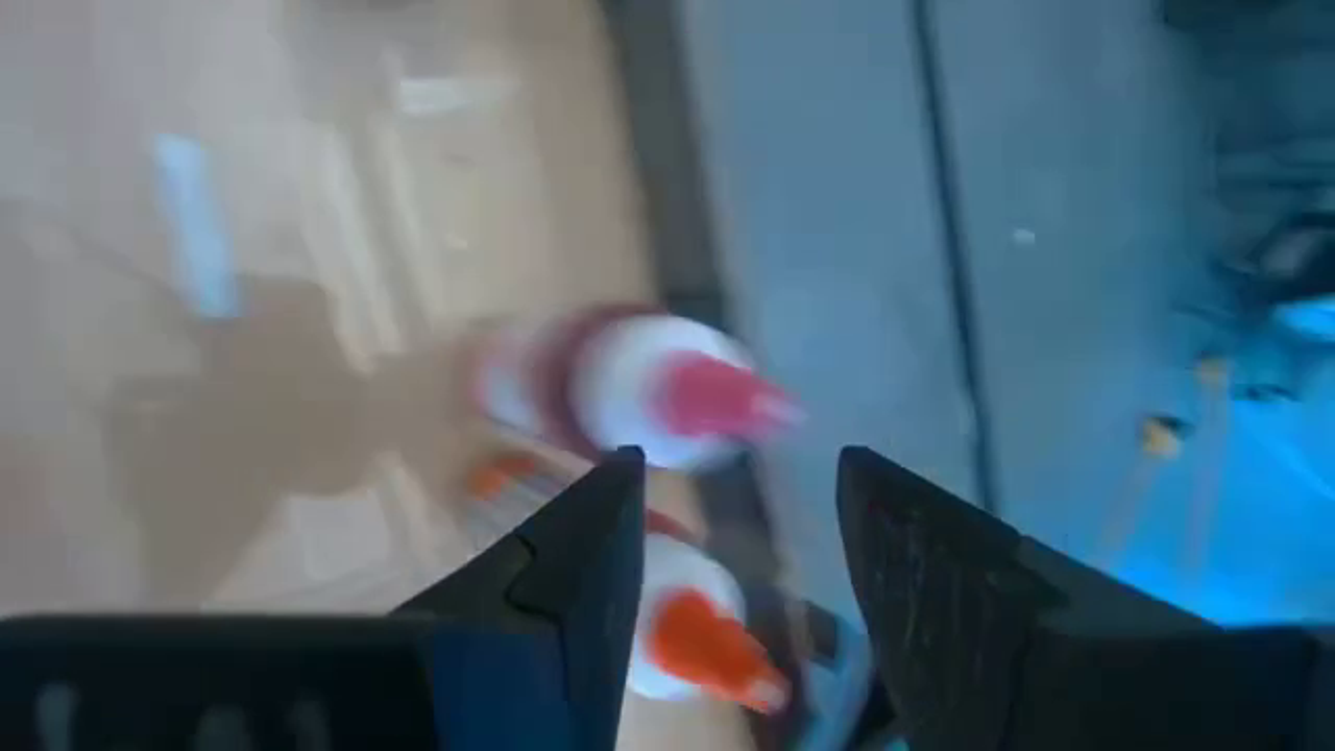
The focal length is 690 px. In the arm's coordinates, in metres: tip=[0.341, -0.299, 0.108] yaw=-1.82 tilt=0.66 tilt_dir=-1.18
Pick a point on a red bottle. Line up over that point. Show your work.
Red bottle: at (628, 391)
Spot straight below the gripper: (499, 444)
Error right in the image ~ 0.004 m
Error up in the image ~ 0.017 m
Image right, in the arm's axes = (cos(yaw), sin(yaw)) = (cos(-1.82), sin(-1.82)) = (-0.247, -0.969)
Image up, in the arm's axes = (-sin(yaw), cos(yaw)) = (0.969, -0.247)
Move = error right * image right + error up * image up = 0.004 * (-0.247, -0.969) + 0.017 * (0.969, -0.247) = (0.015, -0.008) m
New position = tip + move = (0.341, -0.299) + (0.015, -0.008) = (0.356, -0.307) m
Length of the move = sqrt(0.015**2 + (-0.008)**2) = 0.017 m
Already lined up (within 0.02 m)? 0.017 < 0.02, so yes
